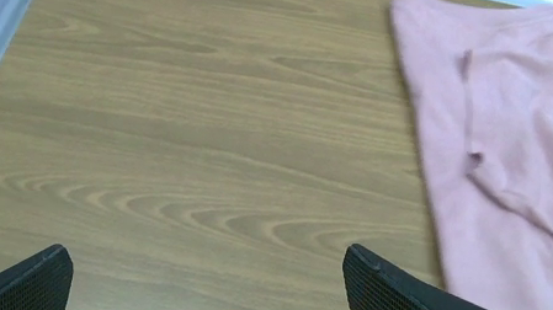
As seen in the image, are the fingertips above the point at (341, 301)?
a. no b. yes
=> b.
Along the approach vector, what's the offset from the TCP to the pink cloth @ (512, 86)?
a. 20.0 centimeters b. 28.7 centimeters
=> b.
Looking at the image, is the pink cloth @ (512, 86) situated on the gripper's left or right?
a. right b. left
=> a.
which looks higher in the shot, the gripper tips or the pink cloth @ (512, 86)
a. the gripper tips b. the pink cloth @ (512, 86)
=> b.
